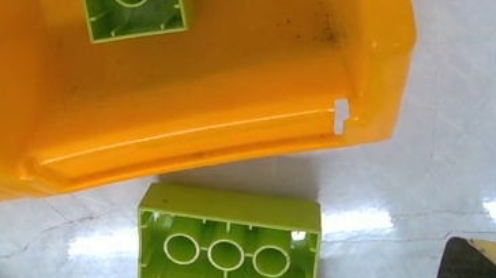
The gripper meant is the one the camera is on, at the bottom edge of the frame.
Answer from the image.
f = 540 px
Question: Does the direction the gripper faces take it within 1.6 inches of the lime lego at (230, 244)? Reply YES or NO.
Answer: NO

Question: From the camera, how far is the lime lego at (230, 244), in inches? Use a full sentence.
Answer: The distance from the camera to the lime lego at (230, 244) is 7.8 inches.

